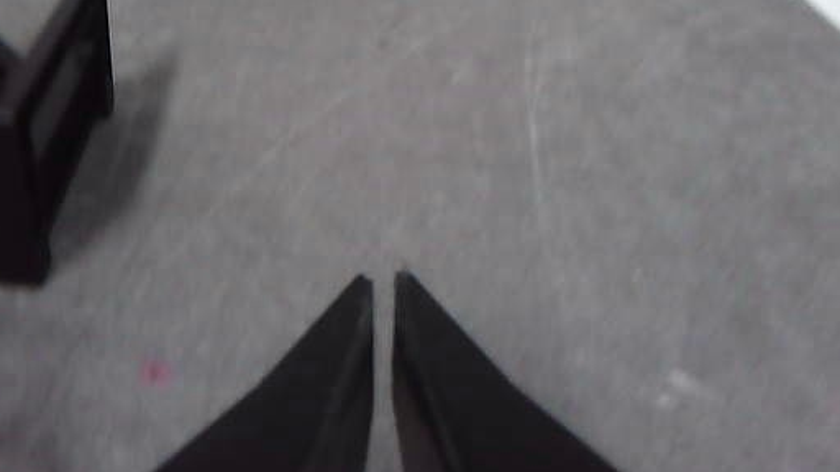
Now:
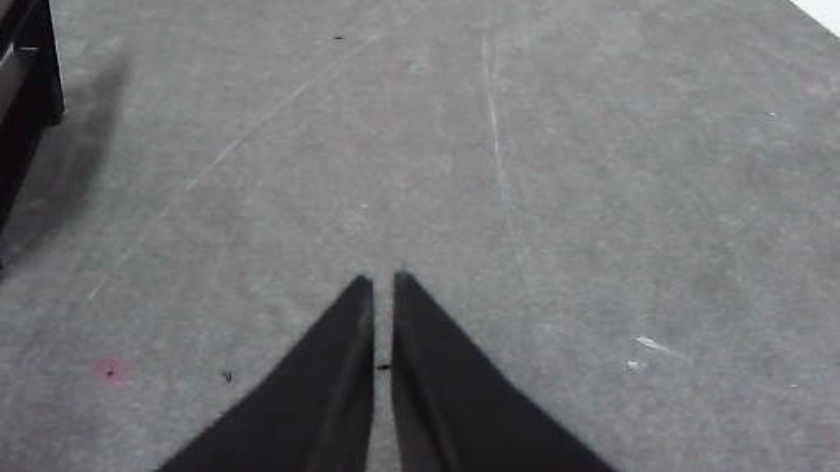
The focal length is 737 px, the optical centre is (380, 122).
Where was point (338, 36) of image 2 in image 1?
[382, 41]
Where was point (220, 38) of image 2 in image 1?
[267, 37]
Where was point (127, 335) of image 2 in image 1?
[170, 338]
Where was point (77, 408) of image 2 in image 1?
[122, 409]
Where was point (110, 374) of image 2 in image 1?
[154, 376]
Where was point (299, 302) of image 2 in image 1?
hidden
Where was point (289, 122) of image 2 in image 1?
[332, 128]
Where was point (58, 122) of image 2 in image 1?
[108, 117]
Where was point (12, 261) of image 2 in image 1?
[62, 256]
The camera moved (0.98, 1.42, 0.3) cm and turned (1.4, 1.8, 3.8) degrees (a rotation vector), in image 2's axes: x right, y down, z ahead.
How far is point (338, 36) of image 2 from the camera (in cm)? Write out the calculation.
In image 1: (382, 41)
Lens distortion: small
Without the rotation = (382, 41) rotated by (-1.4, -1.8, -3.8) degrees = (354, 60)
Shift in y = 60 − 36 = 24 px
Pixels from centre = 60 − 122 = -62 px
Depth = (focal length × move down − pixels from centre × move ahead) ÷ shift = (737 × 1.42 − (-62) × 0.3) ÷ 24 = (1046.54 − (-18.6)) ÷ 24 = 1065.14 ÷ 24 = 44.4 cm
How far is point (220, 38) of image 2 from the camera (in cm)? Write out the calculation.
In image 1: (267, 37)
Lens distortion: small
Without the rotation = (267, 37) rotated by (-1.4, -1.8, -3.8) degrees = (239, 63)
Shift in y = 63 − 38 = 25 px
Pixels from centre = 63 − 122 = -59 px
Depth = (focal length × move down − pixels from centre × move ahead) ÷ shift = (737 × 1.42 − (-59) × 0.3) ÷ 25 = (1046.54 − (-17.7)) ÷ 25 = 1064.24 ÷ 25 = 42.6 cm
